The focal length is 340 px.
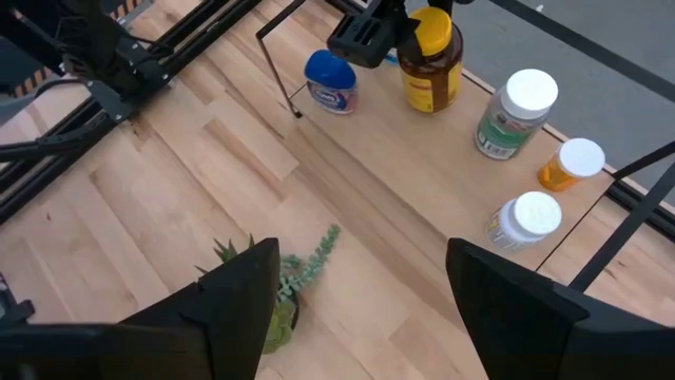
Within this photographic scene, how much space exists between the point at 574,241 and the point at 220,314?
0.507 meters

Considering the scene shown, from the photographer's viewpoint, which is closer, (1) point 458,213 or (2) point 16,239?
(1) point 458,213

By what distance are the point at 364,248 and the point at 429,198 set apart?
4.50 inches

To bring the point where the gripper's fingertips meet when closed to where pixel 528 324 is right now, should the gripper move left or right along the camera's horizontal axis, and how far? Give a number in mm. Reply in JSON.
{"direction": "right", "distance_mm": 29}

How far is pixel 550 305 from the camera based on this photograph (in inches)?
2.53

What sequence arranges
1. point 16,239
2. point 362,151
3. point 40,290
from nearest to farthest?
1. point 362,151
2. point 40,290
3. point 16,239

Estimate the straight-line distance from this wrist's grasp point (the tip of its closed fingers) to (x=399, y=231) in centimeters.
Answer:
38.4

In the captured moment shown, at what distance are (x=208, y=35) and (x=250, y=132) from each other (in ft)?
0.737

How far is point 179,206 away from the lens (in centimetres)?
54.7

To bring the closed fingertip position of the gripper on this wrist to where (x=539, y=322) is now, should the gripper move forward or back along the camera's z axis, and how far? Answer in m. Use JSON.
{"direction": "back", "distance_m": 0.043}

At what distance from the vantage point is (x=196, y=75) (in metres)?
0.626

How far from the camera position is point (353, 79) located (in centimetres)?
43.8

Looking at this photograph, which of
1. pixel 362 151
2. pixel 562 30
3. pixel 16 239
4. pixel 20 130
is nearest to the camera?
pixel 362 151

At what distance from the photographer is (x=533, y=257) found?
16.01 inches

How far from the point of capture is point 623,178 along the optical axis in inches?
17.36

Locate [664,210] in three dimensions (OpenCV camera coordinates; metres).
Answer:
(0.412, 0.022, 0.425)

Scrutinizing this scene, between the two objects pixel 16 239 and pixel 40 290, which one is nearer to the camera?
pixel 40 290

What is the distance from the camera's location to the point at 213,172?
0.557 metres

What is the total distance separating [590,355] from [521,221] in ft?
1.014

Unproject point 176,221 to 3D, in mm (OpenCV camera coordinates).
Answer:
(-252, 45, 540)

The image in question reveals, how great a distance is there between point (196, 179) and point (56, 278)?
0.889 ft

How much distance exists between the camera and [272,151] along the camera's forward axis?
55.3 cm

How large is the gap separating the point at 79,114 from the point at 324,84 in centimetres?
48.4

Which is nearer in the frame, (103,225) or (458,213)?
(458,213)

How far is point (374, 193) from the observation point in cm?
50.6

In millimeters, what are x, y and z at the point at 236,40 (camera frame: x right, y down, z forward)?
(-186, -285, 638)

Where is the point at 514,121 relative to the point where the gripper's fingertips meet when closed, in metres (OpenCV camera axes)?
(0.181, -0.095, 0.257)
